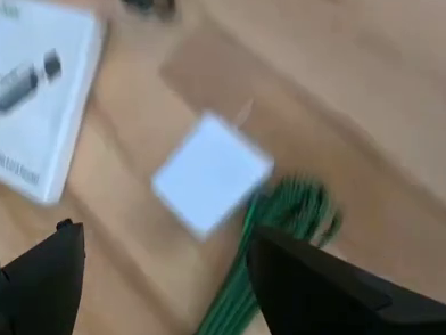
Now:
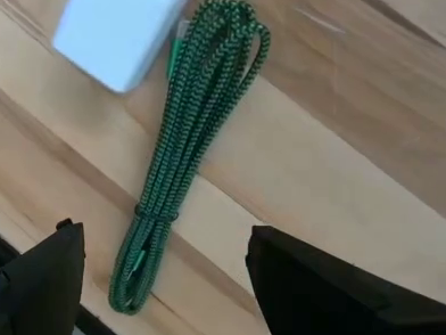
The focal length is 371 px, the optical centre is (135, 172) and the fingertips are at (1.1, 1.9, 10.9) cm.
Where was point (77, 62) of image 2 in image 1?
[169, 199]
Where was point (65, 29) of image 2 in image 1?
[168, 173]
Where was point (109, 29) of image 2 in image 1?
[204, 183]
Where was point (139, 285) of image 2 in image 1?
out of view
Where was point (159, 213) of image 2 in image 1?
out of view
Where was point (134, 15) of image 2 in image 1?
[228, 177]
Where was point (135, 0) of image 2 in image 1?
[231, 166]
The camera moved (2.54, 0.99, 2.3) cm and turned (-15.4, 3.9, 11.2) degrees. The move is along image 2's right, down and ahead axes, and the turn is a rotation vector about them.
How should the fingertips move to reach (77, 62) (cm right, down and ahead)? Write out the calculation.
Match in image 1: (169, 199)
Lens distortion: small
Corrected for the turn = (169, 199) rotated by (15.4, -3.9, -11.2) degrees = (139, 94)
Parallax in x = 139 - 77 = 62 px
Pixels from centre = 139 - 135 = 4 px
Depth = (focal length * move right - pixels from centre * move ahead) / parallax = (371 * 2.54 - 4 * 2.3) / 62 = (942.34 - 9.2) / 62 = 933.14 / 62 = 15.1 cm
Right of the camera = (x - centre x) * depth / focal length = (77 - 135) * 15.1 / 371 = -2.4 cm
Down from the camera = (y - centre y) * depth / focal length = (62 - 172) * 15.1 / 371 = -4.5 cm
From the fingertips = (right, down, depth) - fingertips = (-2.4, -4.5, 15.1) - (1.1, 1.9, 10.9) = (-3.5, -6.4, 4.2) cm
If I closed now, would that point be between the fingertips? no
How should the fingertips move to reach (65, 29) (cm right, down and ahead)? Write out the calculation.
Match in image 1: (168, 173)
Lens distortion: small
Corrected for the turn = (168, 173) rotated by (15.4, -3.9, -11.2) degrees = (133, 67)
Parallax in x = 133 - 65 = 68 px
Pixels from centre = 133 - 135 = -2 px
Depth = (focal length * move right - pixels from centre * move ahead) / parallax = (371 * 2.54 - (-2) * 2.3) / 68 = (942.34 - (-4.6)) / 68 = 946.94 / 68 = 13.9 cm
Right of the camera = (x - centre x) * depth / focal length = (65 - 135) * 13.9 / 371 = -2.6 cm
Down from the camera = (y - centre y) * depth / focal length = (29 - 172) * 13.9 / 371 = -5.4 cm
From the fingertips = (right, down, depth) - fingertips = (-2.6, -5.4, 13.9) - (1.1, 1.9, 10.9) = (-3.7, -7.3, 3.0) cm
If I closed now, would that point be between the fingertips? no
